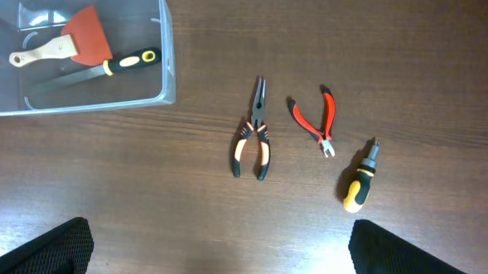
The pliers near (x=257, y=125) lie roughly 355 mm from the fingertips.
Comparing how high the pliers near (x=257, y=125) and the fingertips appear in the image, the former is higher.
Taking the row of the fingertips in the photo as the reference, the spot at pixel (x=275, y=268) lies below it.
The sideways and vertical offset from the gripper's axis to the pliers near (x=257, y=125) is 58 mm to the right and 99 mm down.
